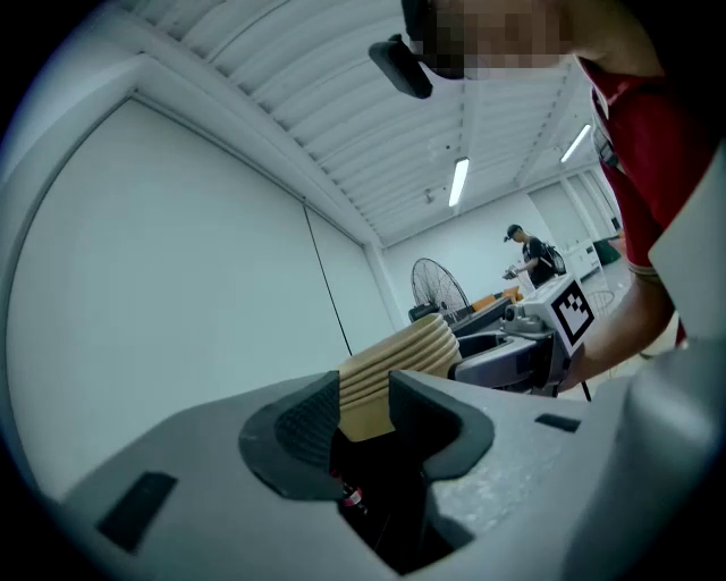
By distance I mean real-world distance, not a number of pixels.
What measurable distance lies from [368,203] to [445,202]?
190.8cm

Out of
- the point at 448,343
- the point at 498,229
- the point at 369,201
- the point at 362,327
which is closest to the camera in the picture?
the point at 448,343

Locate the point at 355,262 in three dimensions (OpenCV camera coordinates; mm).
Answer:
(-149, -382, 2693)

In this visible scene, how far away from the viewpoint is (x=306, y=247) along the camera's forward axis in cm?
149.6

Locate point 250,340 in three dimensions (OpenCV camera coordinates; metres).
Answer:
(-0.532, 0.252, 0.690)

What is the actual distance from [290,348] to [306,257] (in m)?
0.830

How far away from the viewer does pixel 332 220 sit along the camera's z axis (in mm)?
2343

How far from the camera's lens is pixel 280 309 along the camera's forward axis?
0.954m

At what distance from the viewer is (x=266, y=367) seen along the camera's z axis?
2.305 ft

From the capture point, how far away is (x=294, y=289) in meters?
1.137

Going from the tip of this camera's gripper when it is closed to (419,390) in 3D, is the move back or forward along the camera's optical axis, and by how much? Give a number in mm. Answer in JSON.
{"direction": "back", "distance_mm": 30}

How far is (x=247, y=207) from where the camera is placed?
965 millimetres

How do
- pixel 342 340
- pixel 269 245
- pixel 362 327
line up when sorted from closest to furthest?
pixel 269 245 < pixel 342 340 < pixel 362 327

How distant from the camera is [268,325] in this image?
0.823 meters

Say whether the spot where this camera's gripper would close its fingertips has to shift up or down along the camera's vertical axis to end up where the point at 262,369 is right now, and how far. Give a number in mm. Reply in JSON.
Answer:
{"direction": "down", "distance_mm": 330}

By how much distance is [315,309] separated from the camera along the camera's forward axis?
128.1cm

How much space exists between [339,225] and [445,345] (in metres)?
2.621

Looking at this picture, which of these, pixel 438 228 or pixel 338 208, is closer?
pixel 338 208

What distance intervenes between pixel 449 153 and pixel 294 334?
10.098ft

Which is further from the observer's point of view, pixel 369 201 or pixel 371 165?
pixel 369 201

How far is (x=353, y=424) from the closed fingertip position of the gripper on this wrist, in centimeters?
9.3

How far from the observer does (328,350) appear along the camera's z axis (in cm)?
120.0

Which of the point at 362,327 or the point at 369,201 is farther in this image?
the point at 369,201

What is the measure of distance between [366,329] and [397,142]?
92.88 inches

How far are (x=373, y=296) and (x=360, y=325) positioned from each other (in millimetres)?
1018

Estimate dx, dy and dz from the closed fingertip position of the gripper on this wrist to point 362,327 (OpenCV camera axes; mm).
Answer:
(-37, 408, 1804)

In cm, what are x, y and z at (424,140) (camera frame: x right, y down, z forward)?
(78.3, -192.4, 177.8)
